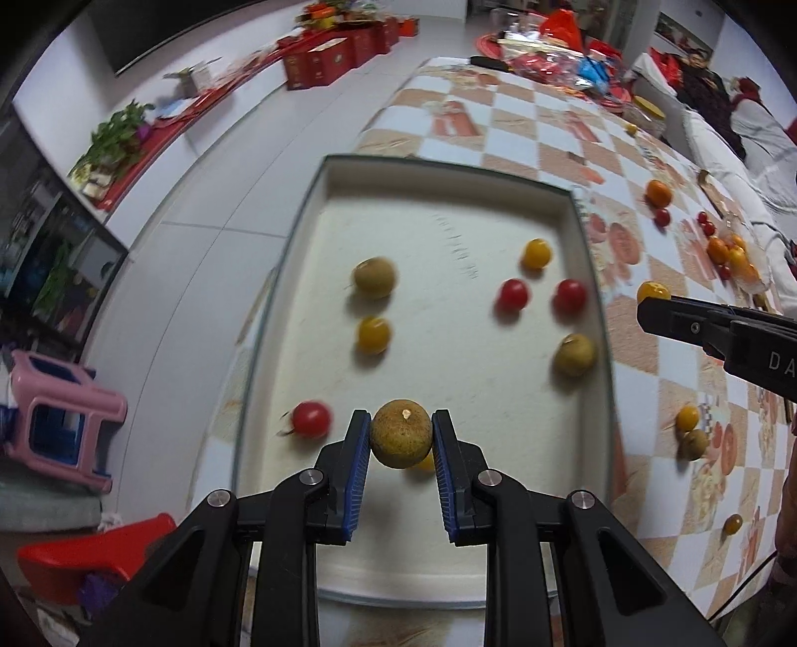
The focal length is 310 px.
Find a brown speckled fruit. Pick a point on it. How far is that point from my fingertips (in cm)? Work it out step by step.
Where the fingertips would meet: at (400, 419), depth ~ 13.1 cm
Brown speckled fruit: at (402, 425), depth ~ 10.6 cm
Forward = object depth - fingertip depth = 10.6 - 13.1 = -2.5 cm
Right of the fingertips ~ 0.1 cm
Down from the fingertips ~ -0.4 cm
Distance = sqrt(forward**2 + right**2 + down**2) = sqrt((-2.5)**2 + 0.1**2 + (-0.4)**2) = 2.5 cm
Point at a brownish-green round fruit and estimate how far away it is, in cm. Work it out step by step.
Location: (374, 277)
Opposite edges: (366, 259), (385, 296)
Apparent span = sqrt((385 - 366)**2 + (296 - 259)**2) = 42 px
True span ~ 2.5 cm
Distance from the camera = focal length * true span / apparent span = 310 * 2.5 / 42 = 18.5 cm
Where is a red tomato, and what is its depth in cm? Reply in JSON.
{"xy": [311, 418], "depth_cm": 15.6}
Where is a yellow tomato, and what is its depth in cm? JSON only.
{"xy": [648, 288], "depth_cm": 12.4}
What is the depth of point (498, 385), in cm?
18.2
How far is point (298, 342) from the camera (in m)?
0.19
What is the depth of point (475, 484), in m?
0.07
